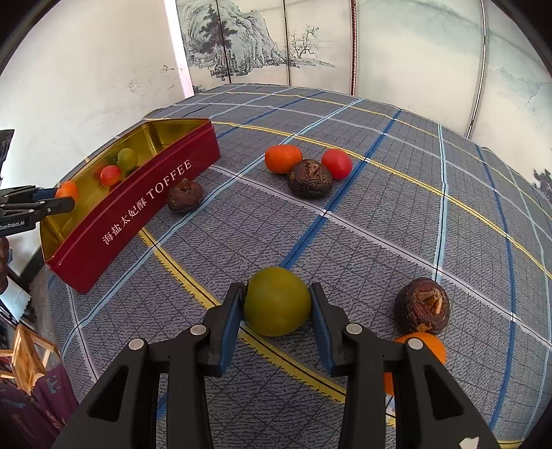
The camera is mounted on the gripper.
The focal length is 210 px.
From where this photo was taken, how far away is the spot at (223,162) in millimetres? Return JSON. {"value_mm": 238}
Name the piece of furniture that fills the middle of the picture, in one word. Table
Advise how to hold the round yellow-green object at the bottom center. Gently, from both sides
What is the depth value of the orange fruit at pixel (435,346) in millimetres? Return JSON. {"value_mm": 69}
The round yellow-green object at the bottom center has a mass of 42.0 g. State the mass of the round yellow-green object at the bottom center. The round yellow-green object has a mass of 42.0 g.
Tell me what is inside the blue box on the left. The box on the left is dark red outside, not blue, and it holds round, fruit-like items.
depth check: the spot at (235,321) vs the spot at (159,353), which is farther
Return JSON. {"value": "spot at (235,321)"}
